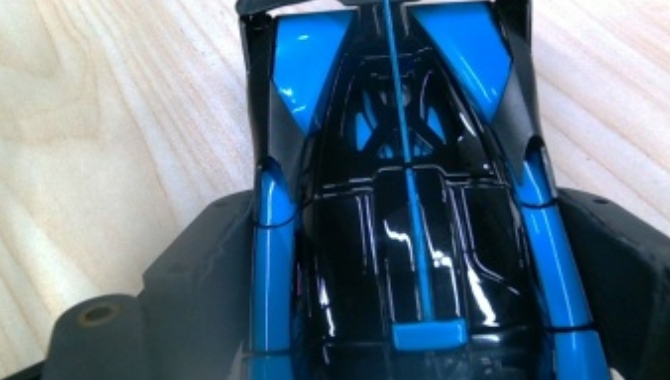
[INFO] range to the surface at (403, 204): 7.6 centimetres
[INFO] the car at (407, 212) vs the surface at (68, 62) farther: The surface at (68, 62)
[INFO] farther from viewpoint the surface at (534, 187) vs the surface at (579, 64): The surface at (579, 64)
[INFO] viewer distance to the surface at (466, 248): 7.4 centimetres
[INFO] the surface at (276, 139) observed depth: 8.4 centimetres
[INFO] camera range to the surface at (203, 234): 7.5 centimetres
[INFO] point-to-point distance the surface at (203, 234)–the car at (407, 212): 3.5 centimetres
